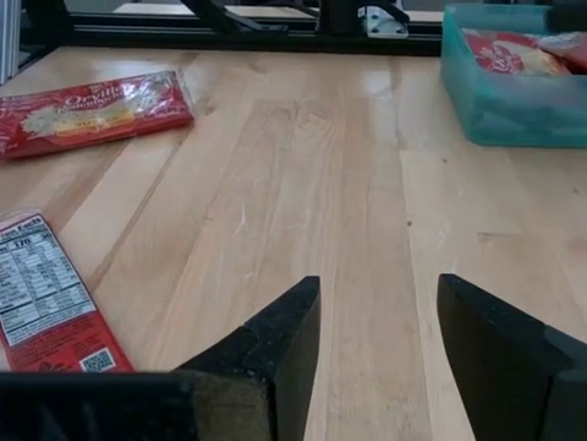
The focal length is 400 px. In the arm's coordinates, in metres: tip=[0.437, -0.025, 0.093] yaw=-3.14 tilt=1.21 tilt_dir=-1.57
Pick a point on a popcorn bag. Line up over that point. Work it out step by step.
Popcorn bag: at (26, 325)
Spot straight below the gripper: (362, 432)
Gap right in the picture ≈ -0.167 m
Gap up in the picture ≈ 0.042 m
Picture right, in the arm's axes = (cos(yaw), sin(yaw)) = (cos(-3.14), sin(-3.14)) = (-1.000, -0.002)
Picture up, in the arm's axes = (-sin(yaw), cos(yaw)) = (0.002, -1.000)
Move = gap right · picture right + gap up · picture up = -0.167 · (-1.000, -0.002) + 0.042 · (0.002, -1.000) = (0.167, -0.042) m
New position = tip + move = (0.437, -0.025) + (0.167, -0.042) = (0.604, -0.067) m
Distance to move = √(0.167² + (-0.042)²) = 0.172 m
Already lined up (within 0.02 m)? 0.172 ≥ 0.02, so no
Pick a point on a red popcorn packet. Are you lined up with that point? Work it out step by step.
Red popcorn packet: at (42, 123)
Spot straight below the gripper: (362, 432)
Gap right in the picture ≈ -0.268 m
Gap up in the picture ≈ 0.239 m
Picture right, in the arm's axes = (cos(yaw), sin(yaw)) = (cos(-3.14), sin(-3.14)) = (-1.000, -0.002)
Picture up, in the arm's axes = (-sin(yaw), cos(yaw)) = (0.002, -1.000)
Move = gap right · picture right + gap up · picture up = -0.268 · (-1.000, -0.002) + 0.239 · (0.002, -1.000) = (0.268, -0.238) m
New position = tip + move = (0.437, -0.025) + (0.268, -0.238) = (0.705, -0.263) m
Distance to move = √(0.268² + (-0.238)²) = 0.358 m
Lined up (within 0.02 m)? 0.358 ≥ 0.02, so no
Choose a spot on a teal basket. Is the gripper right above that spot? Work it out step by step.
Teal basket: at (526, 110)
Spot straight below the gripper: (362, 432)
Gap right in the picture ≈ 0.133 m
Gap up in the picture ≈ 0.216 m
Picture right, in the arm's axes = (cos(yaw), sin(yaw)) = (cos(-3.14), sin(-3.14)) = (-1.000, -0.002)
Picture up, in the arm's axes = (-sin(yaw), cos(yaw)) = (0.002, -1.000)
Move = gap right · picture right + gap up · picture up = 0.133 · (-1.000, -0.002) + 0.216 · (0.002, -1.000) = (-0.133, -0.216) m
New position = tip + move = (0.437, -0.025) + (-0.133, -0.216) = (0.304, -0.241) m
Distance to move = √((-0.133)² + (-0.216)²) = 0.254 m
Lined up (within 0.02 m)? 0.254 ≥ 0.02, so no
